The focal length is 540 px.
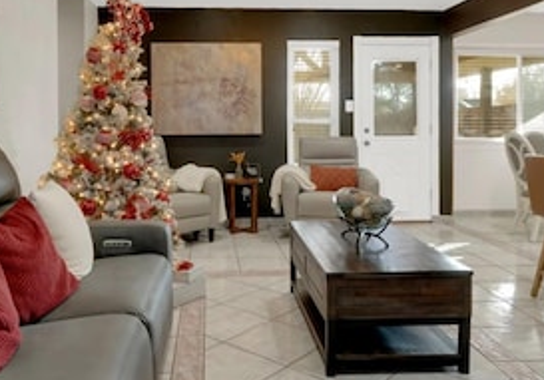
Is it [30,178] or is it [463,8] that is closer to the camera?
[30,178]

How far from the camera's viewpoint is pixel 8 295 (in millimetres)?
1593

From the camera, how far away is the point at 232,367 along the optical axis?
104 inches

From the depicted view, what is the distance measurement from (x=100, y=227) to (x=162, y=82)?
3438 mm

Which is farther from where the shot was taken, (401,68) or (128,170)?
(401,68)

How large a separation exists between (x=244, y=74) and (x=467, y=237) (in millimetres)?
2820

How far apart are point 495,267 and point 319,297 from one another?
2369mm

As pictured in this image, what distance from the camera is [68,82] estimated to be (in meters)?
5.16

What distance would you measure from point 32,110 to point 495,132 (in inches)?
223

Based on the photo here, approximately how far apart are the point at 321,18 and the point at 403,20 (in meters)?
0.94

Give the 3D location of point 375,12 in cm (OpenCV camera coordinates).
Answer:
(116, -207, 631)

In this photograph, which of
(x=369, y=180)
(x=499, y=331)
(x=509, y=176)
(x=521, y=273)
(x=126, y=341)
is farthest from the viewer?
(x=509, y=176)

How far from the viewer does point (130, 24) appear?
3468mm

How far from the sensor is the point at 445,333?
3.11 meters

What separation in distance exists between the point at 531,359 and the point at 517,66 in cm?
512

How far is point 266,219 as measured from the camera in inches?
246

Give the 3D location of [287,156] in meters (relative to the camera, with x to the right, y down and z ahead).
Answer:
(0.15, -0.42, 6.32)

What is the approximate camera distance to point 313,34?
622cm

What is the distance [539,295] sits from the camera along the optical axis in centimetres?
390

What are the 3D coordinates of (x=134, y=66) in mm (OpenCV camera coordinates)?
(-938, -841, 3503)

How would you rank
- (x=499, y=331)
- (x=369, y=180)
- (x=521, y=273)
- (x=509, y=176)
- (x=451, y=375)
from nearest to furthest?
(x=451, y=375) < (x=499, y=331) < (x=521, y=273) < (x=369, y=180) < (x=509, y=176)

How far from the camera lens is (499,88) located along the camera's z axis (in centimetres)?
711
